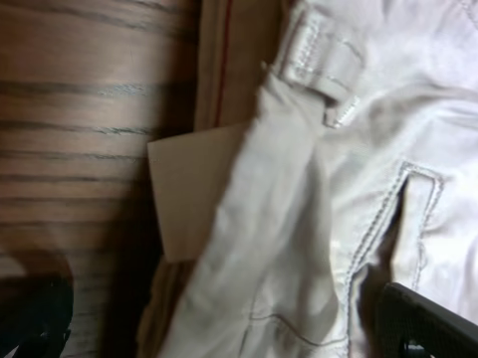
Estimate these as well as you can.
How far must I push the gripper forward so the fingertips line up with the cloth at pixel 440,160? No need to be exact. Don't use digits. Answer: Six centimetres.
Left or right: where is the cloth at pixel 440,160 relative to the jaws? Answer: Right.
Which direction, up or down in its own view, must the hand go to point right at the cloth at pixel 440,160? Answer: Up.
